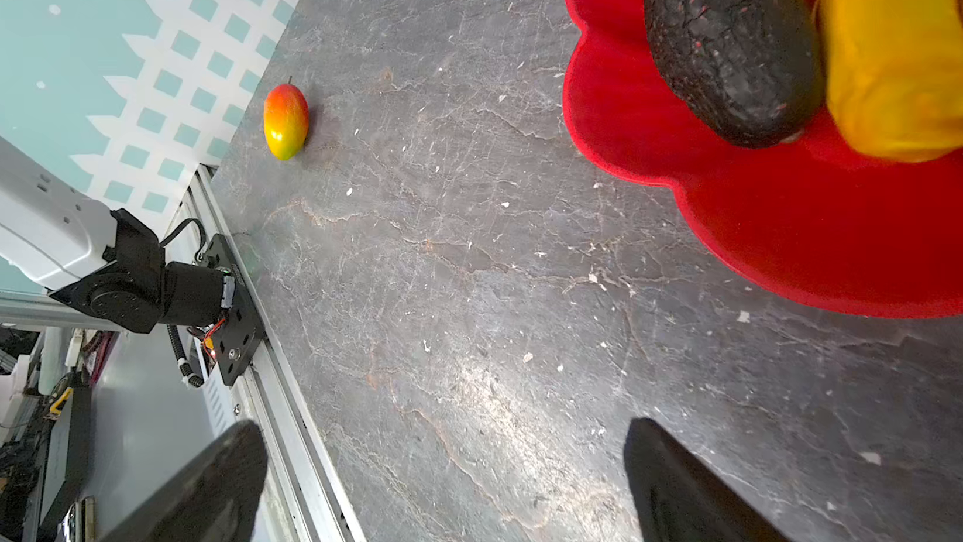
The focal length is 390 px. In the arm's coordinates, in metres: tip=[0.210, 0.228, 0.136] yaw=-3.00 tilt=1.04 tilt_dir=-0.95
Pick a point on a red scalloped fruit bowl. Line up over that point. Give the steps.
Red scalloped fruit bowl: pixel (861, 235)
Where the gripper would land: (606, 425)
Gap right in the image ≈ 0.101 m
Gap up in the image ≈ 0.055 m
Image right, in the arm's axes = (cos(yaw), sin(yaw)) = (cos(-3.00), sin(-3.00)) = (-0.990, -0.141)
Image up, in the arm's axes = (-sin(yaw), cos(yaw)) = (0.141, -0.990)
Move = gap right × image right + gap up × image up = 0.101 × (-0.990, -0.141) + 0.055 × (0.141, -0.990) = (-0.092, -0.069) m
New position = tip + move = (0.210, 0.228) + (-0.092, -0.069) = (0.118, 0.159) m
Distance to move = √((-0.092)² + (-0.069)²) = 0.115 m
Lined up to begin with (within 0.02 m)? 0.115 ≥ 0.02, so no
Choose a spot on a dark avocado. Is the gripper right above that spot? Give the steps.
Dark avocado: pixel (729, 21)
Where the gripper would land: (606, 425)
Gap right in the image ≈ 0.086 m
Gap up in the image ≈ 0.134 m
Image right, in the arm's axes = (cos(yaw), sin(yaw)) = (cos(-3.00), sin(-3.00)) = (-0.990, -0.141)
Image up, in the arm's axes = (-sin(yaw), cos(yaw)) = (0.141, -0.990)
Move = gap right × image right + gap up × image up = 0.086 × (-0.990, -0.141) + 0.134 × (0.141, -0.990) = (-0.066, -0.145) m
New position = tip + move = (0.210, 0.228) + (-0.066, -0.145) = (0.144, 0.083) m
Distance to move = √((-0.066)² + (-0.145)²) = 0.159 m
Lined up (within 0.02 m)? 0.159 ≥ 0.02, so no
